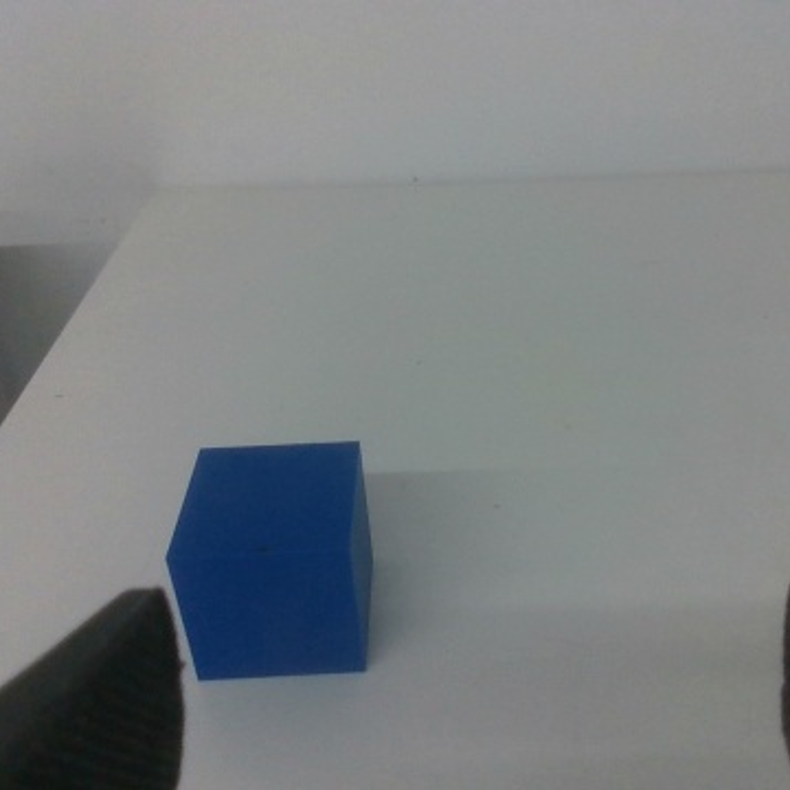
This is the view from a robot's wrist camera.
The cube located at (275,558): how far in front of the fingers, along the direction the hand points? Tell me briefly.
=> Approx. 5.3 in.
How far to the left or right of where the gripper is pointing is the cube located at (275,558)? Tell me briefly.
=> Maybe 2.1 in left.
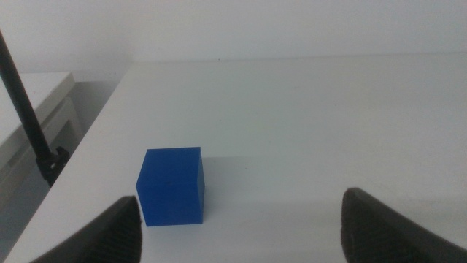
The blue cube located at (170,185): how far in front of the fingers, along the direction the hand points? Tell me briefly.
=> Approx. 5.3 in.
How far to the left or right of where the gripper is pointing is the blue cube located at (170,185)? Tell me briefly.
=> Maybe 2.1 in left.
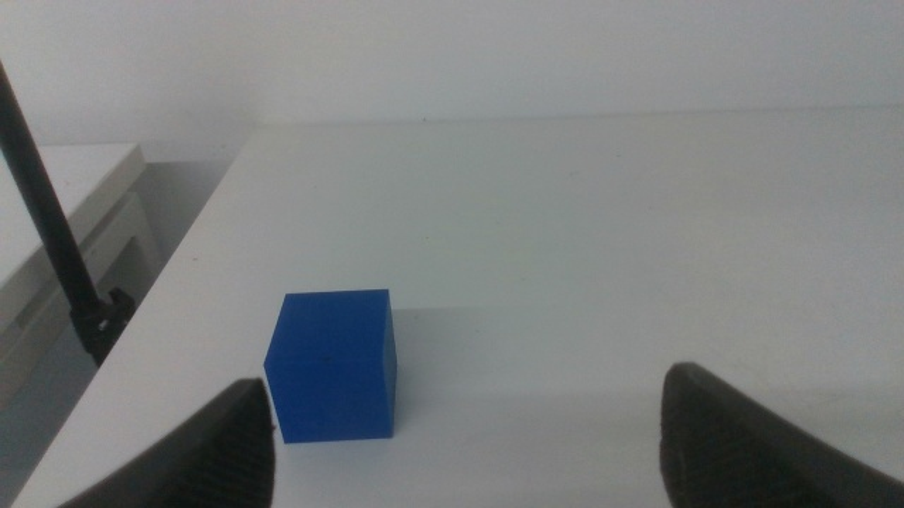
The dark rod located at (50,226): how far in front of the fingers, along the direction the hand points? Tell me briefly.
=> Approx. 11.3 in.
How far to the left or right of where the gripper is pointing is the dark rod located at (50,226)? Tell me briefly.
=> Maybe 10.1 in left.
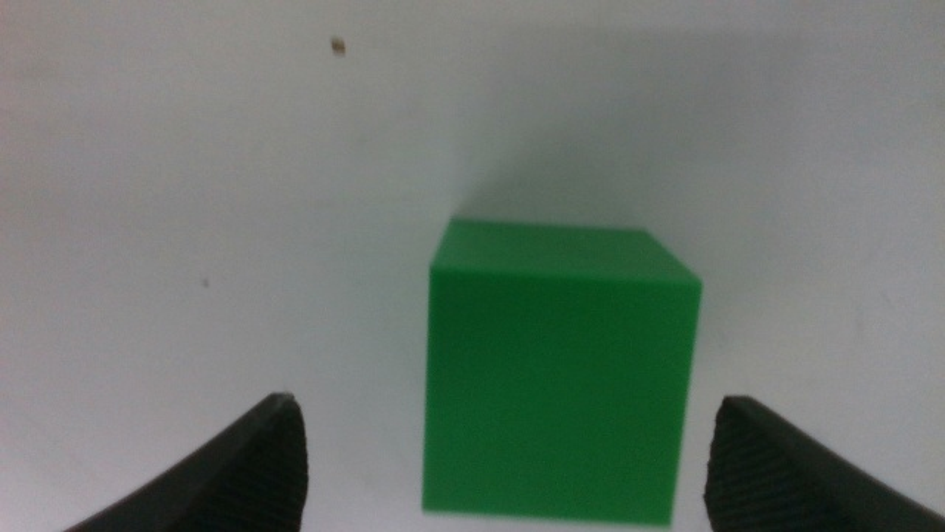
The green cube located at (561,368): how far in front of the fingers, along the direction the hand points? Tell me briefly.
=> Approx. 0.3 in.
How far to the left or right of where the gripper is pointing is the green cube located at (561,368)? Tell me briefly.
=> Maybe 0.4 in right.
